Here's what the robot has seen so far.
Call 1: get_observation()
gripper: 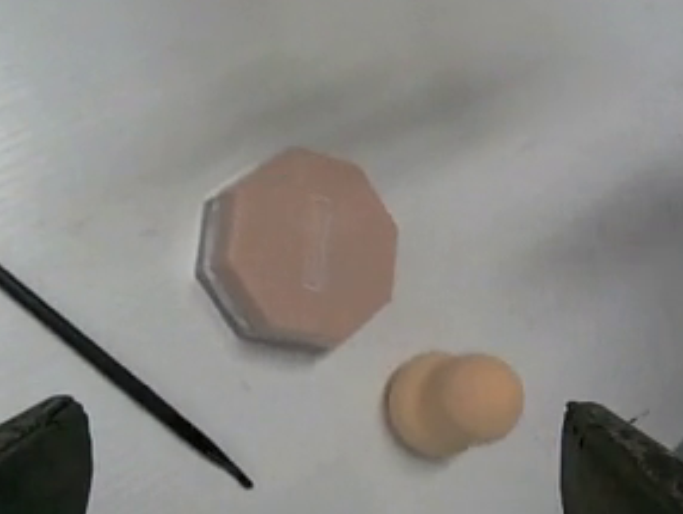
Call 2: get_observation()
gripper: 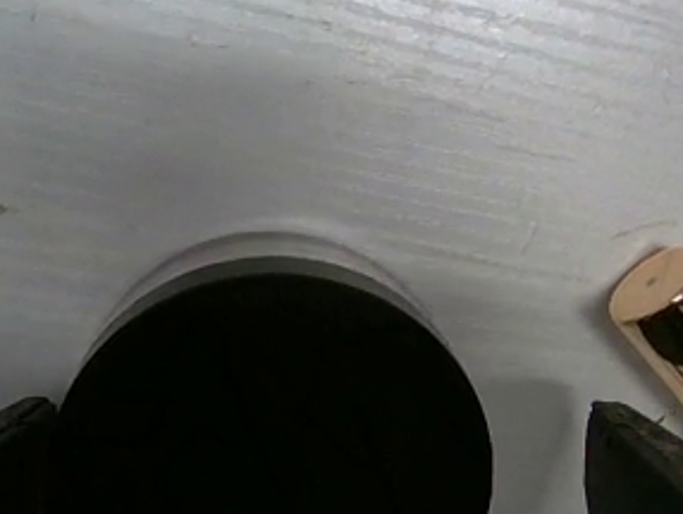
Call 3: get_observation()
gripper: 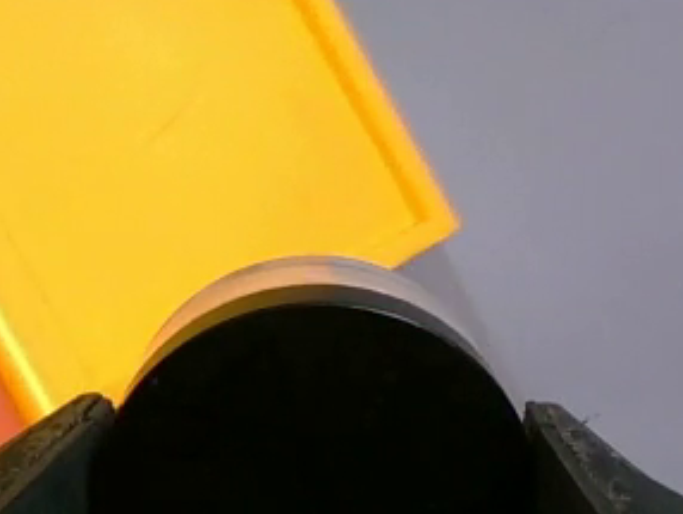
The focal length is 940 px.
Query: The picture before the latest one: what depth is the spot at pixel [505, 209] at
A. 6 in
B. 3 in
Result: A
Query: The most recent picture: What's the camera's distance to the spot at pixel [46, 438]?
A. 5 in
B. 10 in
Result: A
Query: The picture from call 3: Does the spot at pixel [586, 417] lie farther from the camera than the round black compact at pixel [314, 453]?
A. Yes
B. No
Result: A
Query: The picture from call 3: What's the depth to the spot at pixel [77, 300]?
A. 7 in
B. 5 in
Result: A
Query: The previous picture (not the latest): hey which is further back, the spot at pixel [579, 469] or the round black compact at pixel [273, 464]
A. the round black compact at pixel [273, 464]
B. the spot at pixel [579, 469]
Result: B
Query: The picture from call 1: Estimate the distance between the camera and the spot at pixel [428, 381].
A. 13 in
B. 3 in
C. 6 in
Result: A
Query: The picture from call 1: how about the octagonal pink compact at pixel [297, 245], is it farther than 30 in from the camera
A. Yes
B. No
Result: B
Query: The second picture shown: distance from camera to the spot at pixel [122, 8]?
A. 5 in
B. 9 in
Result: A
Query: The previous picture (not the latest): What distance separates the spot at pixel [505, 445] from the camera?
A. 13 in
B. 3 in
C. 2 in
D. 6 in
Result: D
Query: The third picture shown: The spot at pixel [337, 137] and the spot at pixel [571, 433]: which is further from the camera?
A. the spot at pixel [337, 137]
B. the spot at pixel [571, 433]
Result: A
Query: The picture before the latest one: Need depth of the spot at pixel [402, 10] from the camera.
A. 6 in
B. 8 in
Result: A
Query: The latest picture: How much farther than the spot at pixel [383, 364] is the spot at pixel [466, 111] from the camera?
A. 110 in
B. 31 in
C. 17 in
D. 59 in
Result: C
